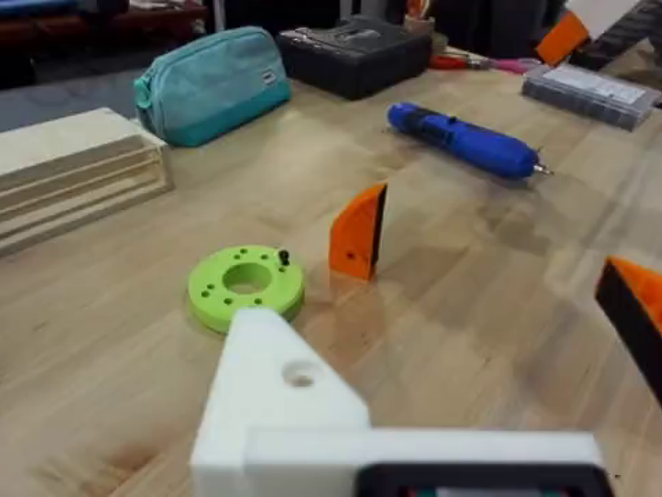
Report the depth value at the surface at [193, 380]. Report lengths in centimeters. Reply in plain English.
The distance from the camera to the surface at [193, 380] is 34.4 cm.
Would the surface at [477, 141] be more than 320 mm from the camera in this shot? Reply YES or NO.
YES
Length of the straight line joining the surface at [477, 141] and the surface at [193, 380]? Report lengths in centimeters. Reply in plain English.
Measured in 3D, the distance from the surface at [477, 141] to the surface at [193, 380] is 42.0 cm.
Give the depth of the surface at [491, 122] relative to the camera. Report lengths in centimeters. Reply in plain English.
The camera sees the surface at [491, 122] at a depth of 72.9 cm.
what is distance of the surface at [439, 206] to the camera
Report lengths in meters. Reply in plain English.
The surface at [439, 206] is at a depth of 0.536 m.
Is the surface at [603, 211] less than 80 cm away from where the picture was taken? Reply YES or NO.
YES
